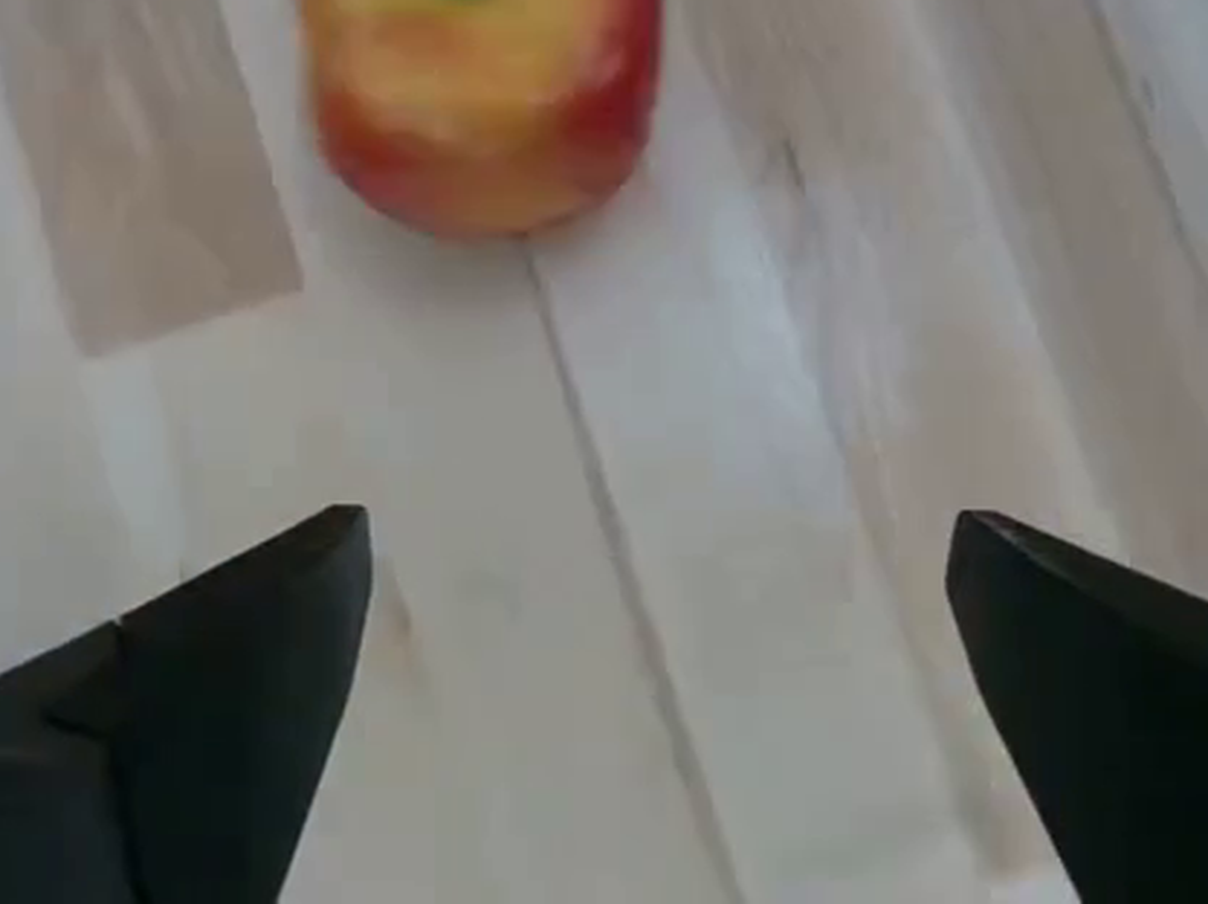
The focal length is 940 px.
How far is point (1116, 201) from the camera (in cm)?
17.8
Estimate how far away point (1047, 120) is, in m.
0.179
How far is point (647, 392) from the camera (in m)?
0.177
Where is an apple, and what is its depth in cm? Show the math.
Pixel: (479, 39)
Opposite edges: (305, 49), (659, 49)
Span in pixels = 659 - 305 = 354 px
Actual span: about 4.9 cm
Depth = focal length * actual span / span in pixels = 940 * 4.9 / 354 = 13.0 cm
